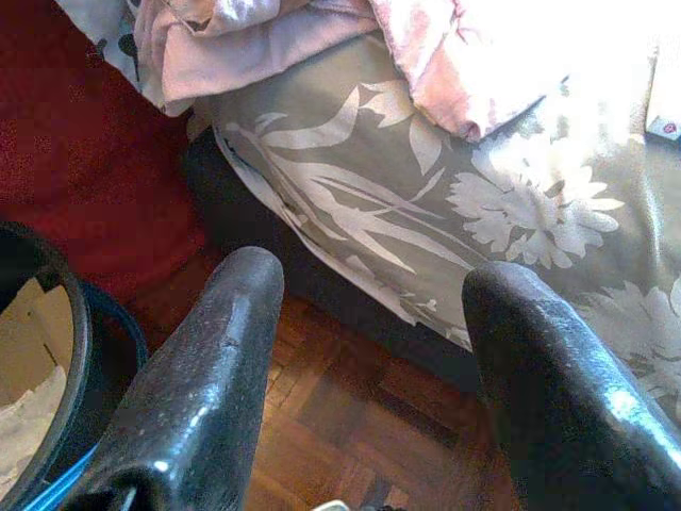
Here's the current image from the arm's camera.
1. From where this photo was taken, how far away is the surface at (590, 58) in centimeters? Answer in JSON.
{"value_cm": 27.8}
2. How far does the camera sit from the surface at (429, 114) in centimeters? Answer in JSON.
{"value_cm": 26.7}
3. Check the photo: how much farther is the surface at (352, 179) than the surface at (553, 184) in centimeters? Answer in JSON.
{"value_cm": 7.5}
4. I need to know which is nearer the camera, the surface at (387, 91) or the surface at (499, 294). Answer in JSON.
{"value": "surface at (499, 294)"}
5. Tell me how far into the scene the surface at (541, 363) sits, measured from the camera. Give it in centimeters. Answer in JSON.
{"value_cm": 6.8}
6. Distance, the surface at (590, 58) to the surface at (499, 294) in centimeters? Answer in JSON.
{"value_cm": 27.1}
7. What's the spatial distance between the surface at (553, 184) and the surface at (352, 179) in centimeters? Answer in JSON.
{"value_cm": 14.7}
